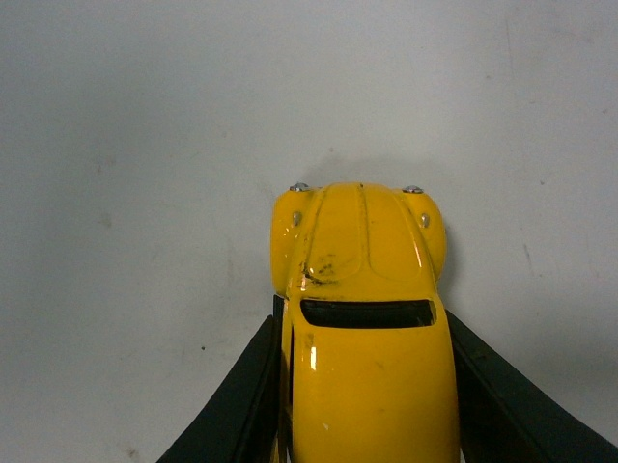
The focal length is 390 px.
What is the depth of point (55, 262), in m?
0.12
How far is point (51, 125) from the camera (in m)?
0.13
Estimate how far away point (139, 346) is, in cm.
11.2
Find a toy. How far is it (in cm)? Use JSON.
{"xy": [362, 319], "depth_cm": 8.3}
